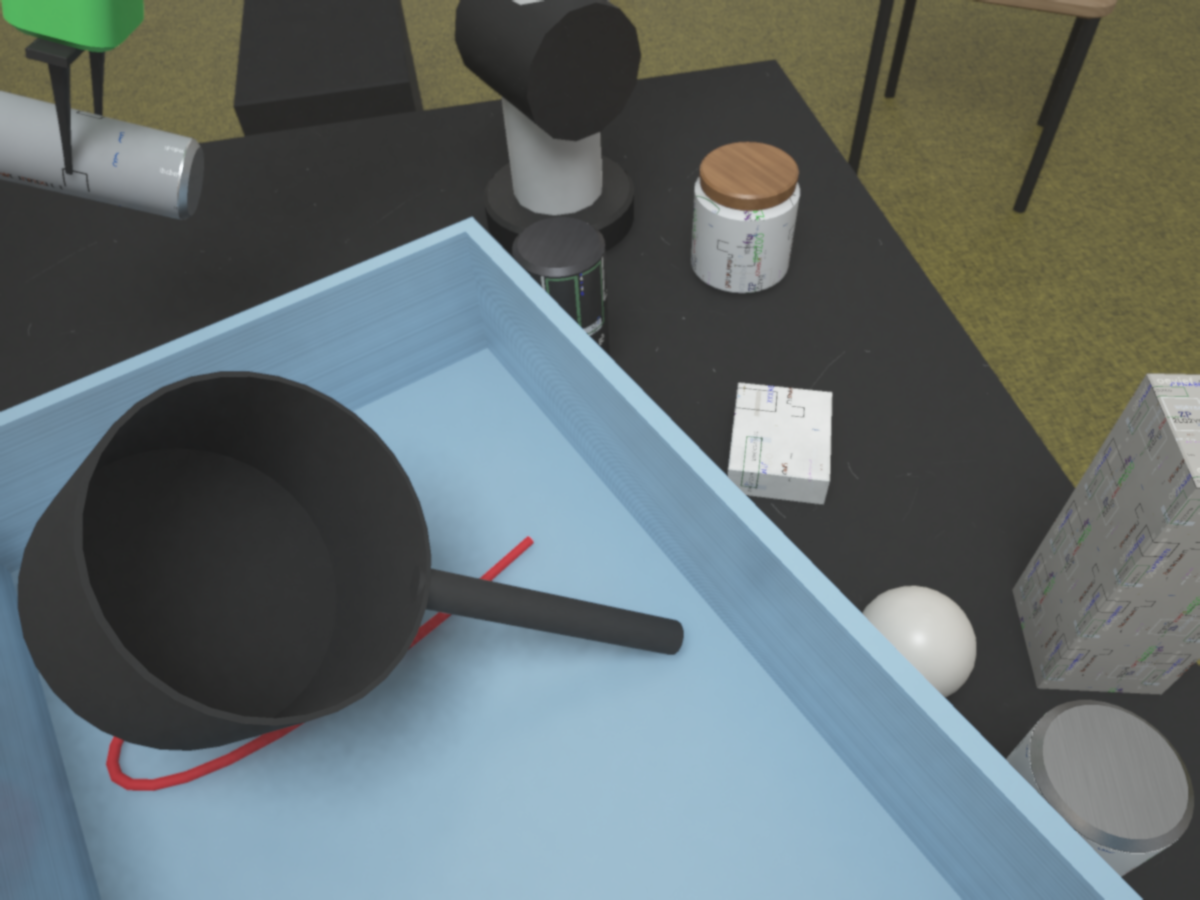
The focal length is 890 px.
- Does the jar at x=744, y=217 lie farther from the camera than the ball at x=927, y=634? Answer yes or no.
- Yes
- Give me the depth of pixel x=363, y=368.
- About 67.4cm
- Depth of pixel x=424, y=893 from the viewer?
- About 47.3cm
- So how far away from us is pixel x=445, y=665 in this picture?
- About 55.6cm
- depth of the box at x=1124, y=556
- About 43.8cm
- ok so pixel x=373, y=829 and pixel x=385, y=271, which one is further away from the camera in this shot
- Pixel x=385, y=271
- What depth would a depth sensor at the camera report for pixel x=245, y=812?
- About 50.3cm
